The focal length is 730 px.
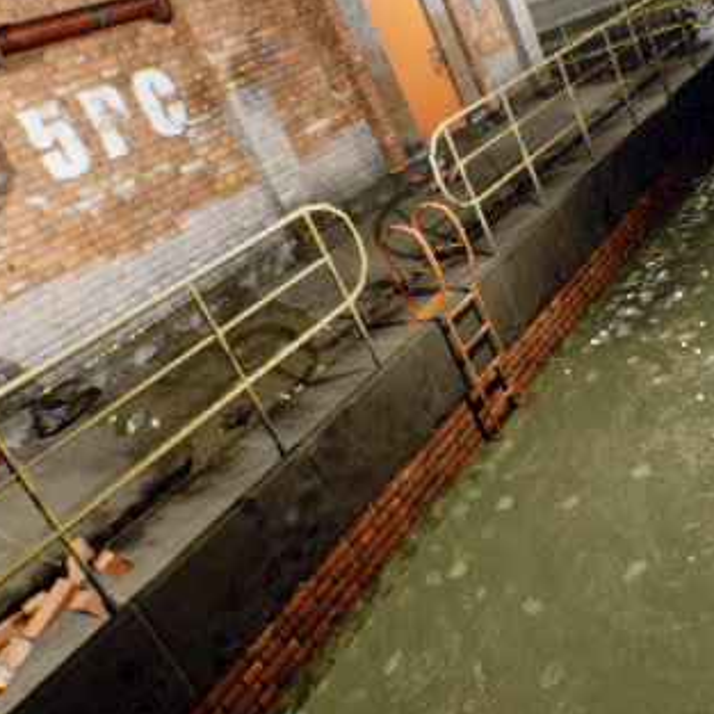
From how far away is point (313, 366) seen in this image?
19.9ft

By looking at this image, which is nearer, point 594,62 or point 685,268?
point 685,268

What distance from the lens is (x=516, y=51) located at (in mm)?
10481

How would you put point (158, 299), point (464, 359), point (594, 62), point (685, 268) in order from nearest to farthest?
point (158, 299) < point (464, 359) < point (685, 268) < point (594, 62)

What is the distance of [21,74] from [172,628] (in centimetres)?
442

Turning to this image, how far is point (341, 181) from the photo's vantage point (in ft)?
27.0

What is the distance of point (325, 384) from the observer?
5.77 meters

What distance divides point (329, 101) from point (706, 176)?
224 inches

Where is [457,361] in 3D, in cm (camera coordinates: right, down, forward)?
(85, 1, 603)

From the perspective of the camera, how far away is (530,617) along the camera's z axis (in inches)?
264

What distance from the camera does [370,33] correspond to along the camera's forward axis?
8.40 meters

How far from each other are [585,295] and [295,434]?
12.4ft

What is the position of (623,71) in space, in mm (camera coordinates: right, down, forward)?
(6611, -7089, 16552)

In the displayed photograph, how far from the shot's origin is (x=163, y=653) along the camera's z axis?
4445 millimetres

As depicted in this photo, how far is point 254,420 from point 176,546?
1.28 m

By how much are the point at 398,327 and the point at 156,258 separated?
7.66 feet

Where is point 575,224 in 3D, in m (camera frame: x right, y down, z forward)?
(2.30, -1.39, 7.29)

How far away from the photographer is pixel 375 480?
5436mm

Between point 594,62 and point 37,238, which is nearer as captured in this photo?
point 37,238

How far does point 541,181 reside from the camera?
8146mm

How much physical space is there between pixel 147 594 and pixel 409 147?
6121 mm

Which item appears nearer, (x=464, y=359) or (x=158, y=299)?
(x=158, y=299)

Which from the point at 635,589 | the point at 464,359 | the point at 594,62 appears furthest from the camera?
the point at 594,62
